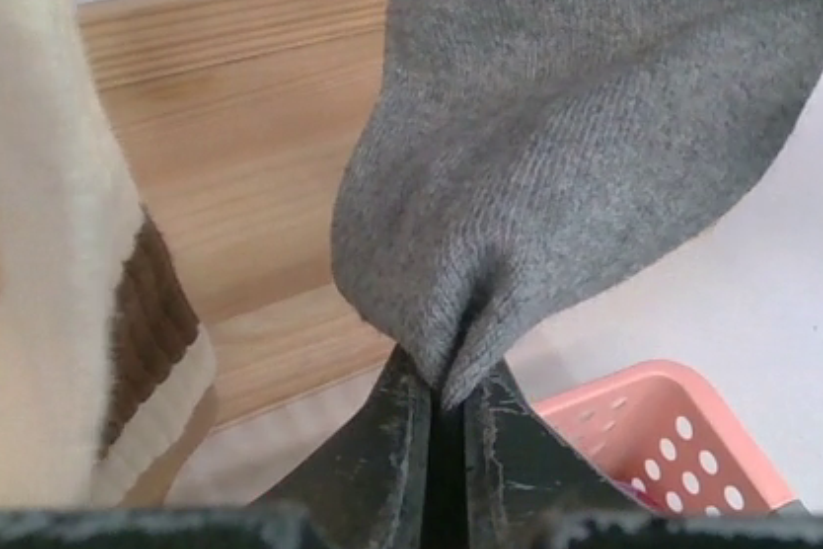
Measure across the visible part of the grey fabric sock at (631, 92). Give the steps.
Physical size ≈ 7.3 cm
Endpoints: (383, 92), (808, 92)
Apparent size = 808 − 383 = 425 px
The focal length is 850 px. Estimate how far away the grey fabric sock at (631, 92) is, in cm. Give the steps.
Distance = focal length × physical size / apparent size = 850 × 7.3 / 425 = 14.6 cm
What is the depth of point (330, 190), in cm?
44.8
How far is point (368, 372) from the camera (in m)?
0.380
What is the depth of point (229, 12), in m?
0.476
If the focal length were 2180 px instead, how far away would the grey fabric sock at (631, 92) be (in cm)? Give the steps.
Distance = focal length × physical size / apparent size = 2180 × 7.3 / 425 = 37.4 cm
